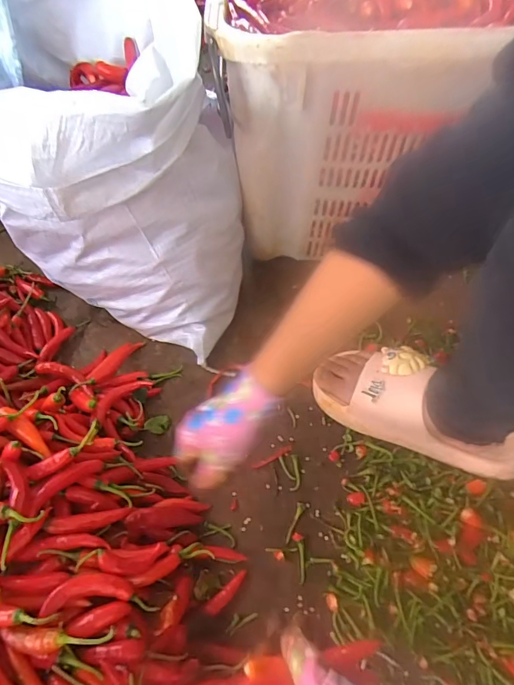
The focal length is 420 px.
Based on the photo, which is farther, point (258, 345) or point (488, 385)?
point (258, 345)

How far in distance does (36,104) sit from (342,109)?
328 mm

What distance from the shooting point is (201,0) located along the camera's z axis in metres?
1.367

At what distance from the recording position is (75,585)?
0.386 meters

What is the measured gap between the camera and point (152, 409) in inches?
22.97

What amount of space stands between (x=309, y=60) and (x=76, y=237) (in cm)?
33.4

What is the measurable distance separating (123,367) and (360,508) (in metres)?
0.370

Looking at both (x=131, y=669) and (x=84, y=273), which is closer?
(x=131, y=669)

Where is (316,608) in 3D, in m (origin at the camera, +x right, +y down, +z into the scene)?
(0.062, 0.286, 0.470)

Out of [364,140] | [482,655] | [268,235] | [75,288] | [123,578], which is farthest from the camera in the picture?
[268,235]

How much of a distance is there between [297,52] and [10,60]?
379mm

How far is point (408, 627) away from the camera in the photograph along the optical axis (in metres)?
0.460

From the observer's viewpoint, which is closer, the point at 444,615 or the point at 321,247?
the point at 444,615

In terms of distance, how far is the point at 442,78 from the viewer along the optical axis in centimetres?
45.0

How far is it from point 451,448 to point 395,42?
45.1 centimetres

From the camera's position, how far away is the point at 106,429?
1.723ft

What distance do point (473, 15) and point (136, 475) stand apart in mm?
666

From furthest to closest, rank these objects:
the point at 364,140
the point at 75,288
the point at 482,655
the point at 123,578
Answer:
1. the point at 75,288
2. the point at 364,140
3. the point at 482,655
4. the point at 123,578

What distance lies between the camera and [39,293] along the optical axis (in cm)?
65.8

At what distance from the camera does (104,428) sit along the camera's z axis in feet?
1.720

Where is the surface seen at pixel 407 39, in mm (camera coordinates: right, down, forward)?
(146, -297, 417)

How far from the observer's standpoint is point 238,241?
64.1 cm

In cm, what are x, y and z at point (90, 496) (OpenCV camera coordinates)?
(-18.3, 16.8, 45.0)
